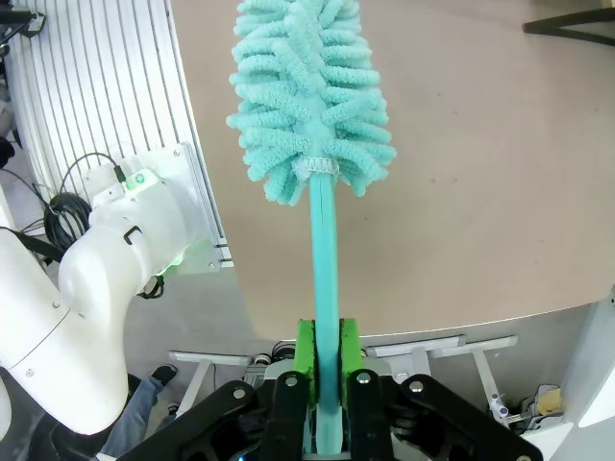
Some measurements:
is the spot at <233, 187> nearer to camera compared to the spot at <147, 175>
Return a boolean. True
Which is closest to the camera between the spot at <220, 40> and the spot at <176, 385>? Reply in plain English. The spot at <220, 40> is closest.
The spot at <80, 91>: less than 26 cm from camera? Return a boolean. False
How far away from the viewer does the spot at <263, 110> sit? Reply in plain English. That's 13.1 cm.
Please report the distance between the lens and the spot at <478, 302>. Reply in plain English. It's about 43.9 cm away.
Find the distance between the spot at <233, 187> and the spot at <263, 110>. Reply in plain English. It's about 28.3 cm.
